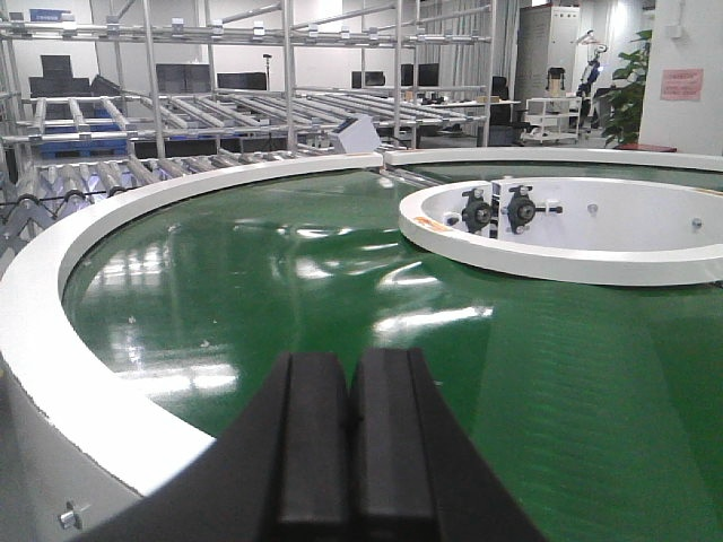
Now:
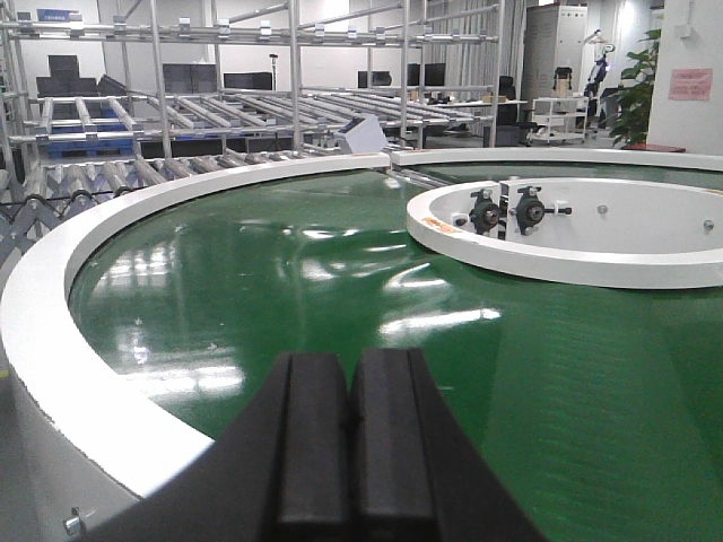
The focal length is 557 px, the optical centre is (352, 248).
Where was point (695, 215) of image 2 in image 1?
[684, 213]
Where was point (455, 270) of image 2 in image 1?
[446, 268]
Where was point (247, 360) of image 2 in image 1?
[240, 357]
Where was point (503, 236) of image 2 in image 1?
[495, 235]
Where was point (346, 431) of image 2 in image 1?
on the gripper
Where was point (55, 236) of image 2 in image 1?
[49, 236]
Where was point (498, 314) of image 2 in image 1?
[489, 311]
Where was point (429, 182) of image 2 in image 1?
[423, 182]
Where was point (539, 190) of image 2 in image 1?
[530, 189]
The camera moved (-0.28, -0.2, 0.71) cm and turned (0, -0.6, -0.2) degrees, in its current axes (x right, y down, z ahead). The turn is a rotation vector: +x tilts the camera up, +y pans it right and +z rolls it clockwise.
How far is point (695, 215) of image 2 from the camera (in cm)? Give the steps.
Match in image 1: (684, 213)
Lens distortion: small
Corrected for the turn = (684, 213) rotated by (0, 0.6, 0.2) degrees = (692, 214)
Disparity in x = 692 - 695 = -3 px, too small to triangulate
Depth ≈ 107.0 cm
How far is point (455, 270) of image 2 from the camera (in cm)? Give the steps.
Match in image 1: (446, 268)
Lens distortion: small
Corrected for the turn = (446, 268) rotated by (0, 0.6, 0.2) degrees = (452, 268)
Disparity in x = 452 - 455 = -3 px, too small to triangulate
Depth ≈ 75.9 cm
